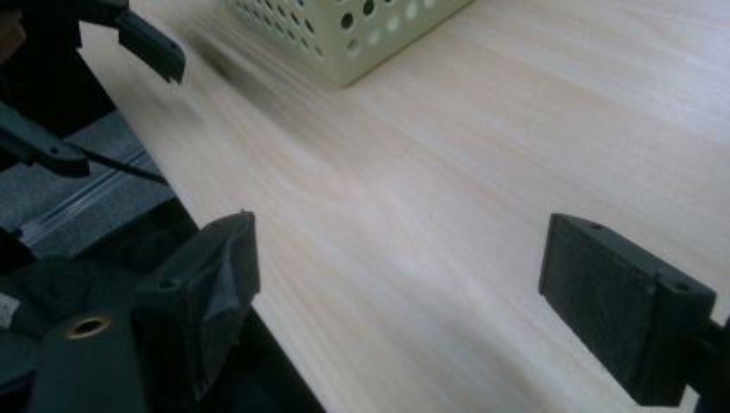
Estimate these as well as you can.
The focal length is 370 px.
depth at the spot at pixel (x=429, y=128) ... 19 centimeters
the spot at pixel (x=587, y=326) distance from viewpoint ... 8 centimeters
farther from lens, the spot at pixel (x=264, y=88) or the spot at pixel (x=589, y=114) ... The spot at pixel (x=264, y=88)
